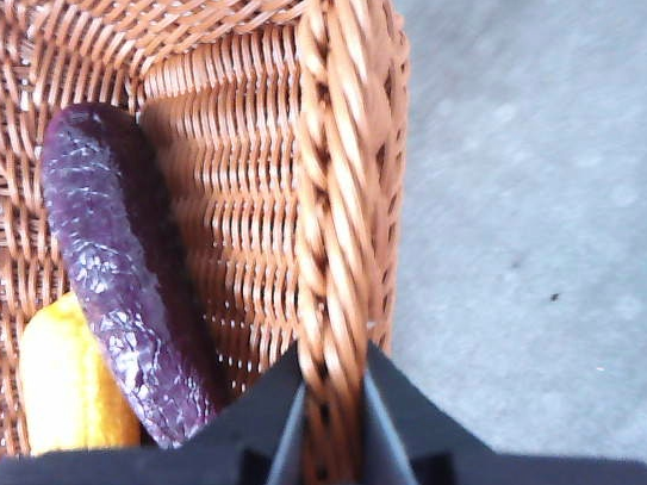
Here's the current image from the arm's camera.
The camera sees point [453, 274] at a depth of 0.295 m.
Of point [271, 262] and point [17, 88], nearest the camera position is point [271, 262].
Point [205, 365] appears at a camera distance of 0.196 m.
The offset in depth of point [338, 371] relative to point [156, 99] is -0.141 m.
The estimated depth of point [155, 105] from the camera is 0.248 m.
